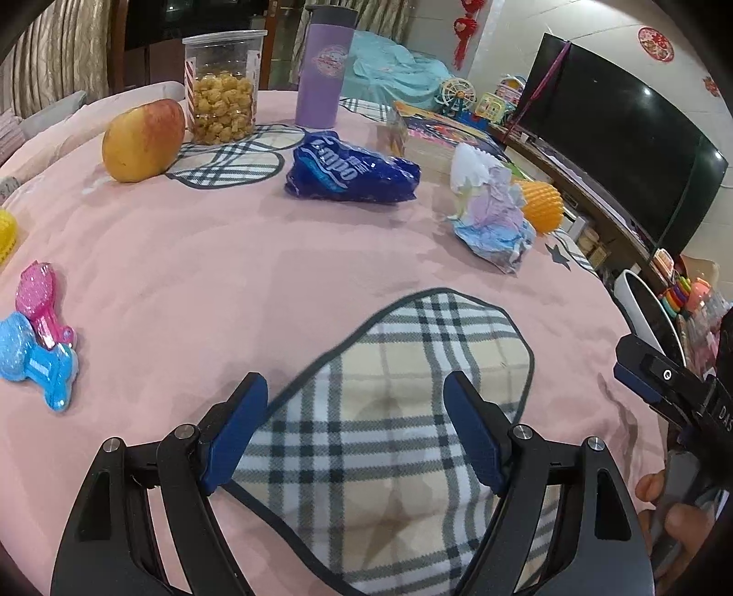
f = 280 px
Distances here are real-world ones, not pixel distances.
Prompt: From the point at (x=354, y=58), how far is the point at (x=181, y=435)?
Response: Just about 2136 millimeters.

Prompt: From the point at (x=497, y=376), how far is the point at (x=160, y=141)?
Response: Just about 328 millimeters.

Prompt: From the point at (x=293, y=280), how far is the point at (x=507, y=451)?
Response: Just about 140 millimeters.

